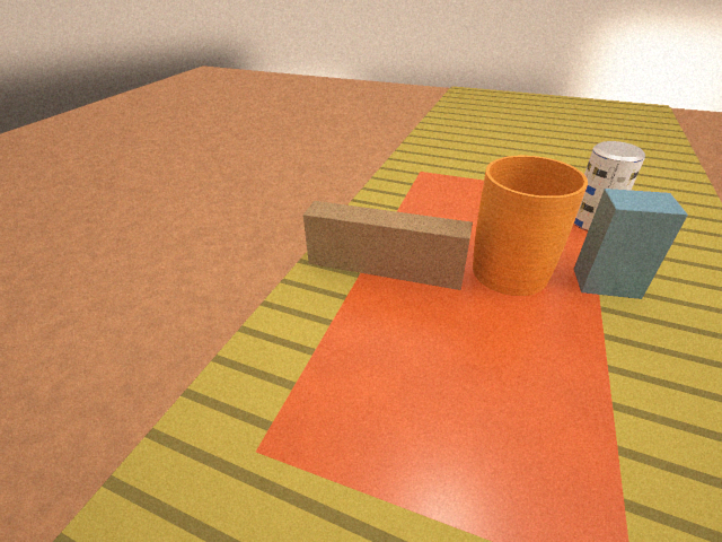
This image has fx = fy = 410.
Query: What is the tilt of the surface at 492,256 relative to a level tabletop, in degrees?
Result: Roughly 87°.
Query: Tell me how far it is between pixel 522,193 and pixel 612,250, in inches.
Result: Roughly 6 inches.
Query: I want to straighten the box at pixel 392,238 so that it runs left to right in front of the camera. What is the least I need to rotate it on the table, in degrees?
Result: Roughly 17°.
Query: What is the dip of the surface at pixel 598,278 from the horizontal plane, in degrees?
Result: Roughly 90°.
